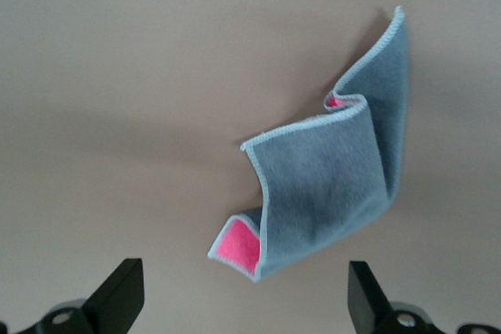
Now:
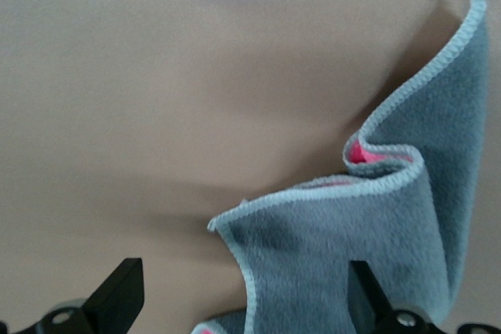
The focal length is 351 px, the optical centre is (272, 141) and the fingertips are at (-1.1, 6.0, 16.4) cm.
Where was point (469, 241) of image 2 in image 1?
[403, 160]
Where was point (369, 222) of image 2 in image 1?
[337, 139]
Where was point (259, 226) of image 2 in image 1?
[272, 149]
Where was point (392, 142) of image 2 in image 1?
[353, 94]
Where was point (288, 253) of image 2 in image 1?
[289, 166]
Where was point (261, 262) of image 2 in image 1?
[272, 173]
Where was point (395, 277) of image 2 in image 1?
[351, 170]
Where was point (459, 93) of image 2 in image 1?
[389, 65]
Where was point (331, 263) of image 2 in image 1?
[316, 169]
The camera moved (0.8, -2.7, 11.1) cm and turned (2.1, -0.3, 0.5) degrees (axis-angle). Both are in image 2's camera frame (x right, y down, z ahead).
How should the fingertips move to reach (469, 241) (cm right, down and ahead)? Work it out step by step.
Match in image 1: (403, 160)
Lens distortion: small
With the camera's turn undone = (403, 160) rotated by (-2.1, 0.3, -0.5) degrees = (406, 172)
Shift in y = 172 - 241 = -69 px
Pixels from centre = 172 - 141 = 31 px
Depth = (focal length * move down - pixels from centre * move ahead) / shift = (351 * (-2.7) - 31 * 11.1) / (-69) = (-947.7 - 344.1) / (-69) = -1291.8 / (-69) = 18.7 cm
Right of the camera ≈ 10.7 cm
Down from the camera ≈ 5.4 cm
Offset = (right, down, depth) - fingertips = (10.7, 5.4, 18.7) - (-1.1, 6.0, 16.4) = (11.8, -0.6, 2.3) cm
If I closed now, would that point be between the fingertips? no
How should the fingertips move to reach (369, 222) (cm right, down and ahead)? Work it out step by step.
Match in image 1: (337, 139)
Lens distortion: small
With the camera's turn undone = (337, 139) rotated by (-2.1, 0.3, -0.5) degrees = (339, 151)
Shift in y = 151 - 222 = -71 px
Pixels from centre = 151 - 141 = 10 px
Depth = (focal length * move down - pixels from centre * move ahead) / shift = (351 * (-2.7) - 10 * 11.1) / (-71) = (-947.7 - 111) / (-71) = -1058.7 / (-71) = 14.9 cm
Right of the camera = (x - centre x) * depth / focal length = (369 - 272) * 14.9 / 351 = 4.1 cm
Down from the camera = (y - centre y) * depth / focal length = (222 - 141) * 14.9 / 351 = 3.4 cm
Offset = (right, down, depth) - fingertips = (4.1, 3.4, 14.9) - (-1.1, 6.0, 16.4) = (5.2, -2.6, -1.5) cm
If I closed now, would that point be between the fingertips? no
